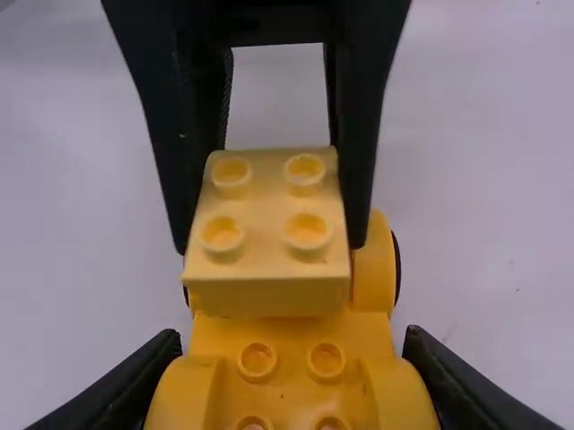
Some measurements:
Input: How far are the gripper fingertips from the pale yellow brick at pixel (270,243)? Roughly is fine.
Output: Approximately 4 centimeters.
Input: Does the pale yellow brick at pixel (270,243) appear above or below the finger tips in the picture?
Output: Above.
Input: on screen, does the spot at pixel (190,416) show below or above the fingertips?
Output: Below.
